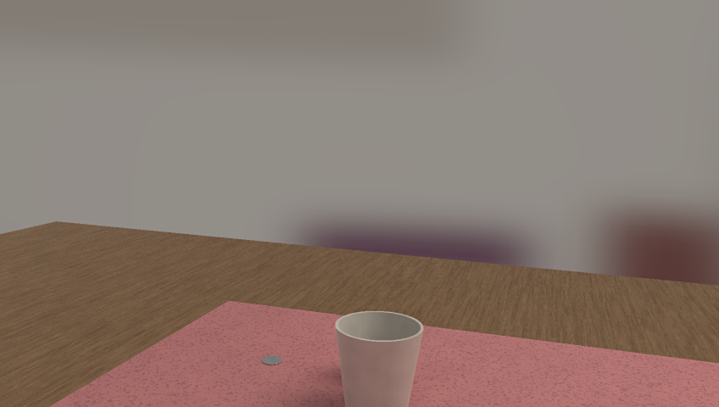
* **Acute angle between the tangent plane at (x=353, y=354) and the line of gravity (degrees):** 8 degrees
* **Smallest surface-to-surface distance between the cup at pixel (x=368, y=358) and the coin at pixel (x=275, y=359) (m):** 0.128 metres
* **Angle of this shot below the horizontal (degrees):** 9 degrees
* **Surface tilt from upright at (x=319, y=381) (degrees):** 90 degrees
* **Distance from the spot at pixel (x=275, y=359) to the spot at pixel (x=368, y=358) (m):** 0.208 metres
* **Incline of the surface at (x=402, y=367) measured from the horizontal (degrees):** 82 degrees
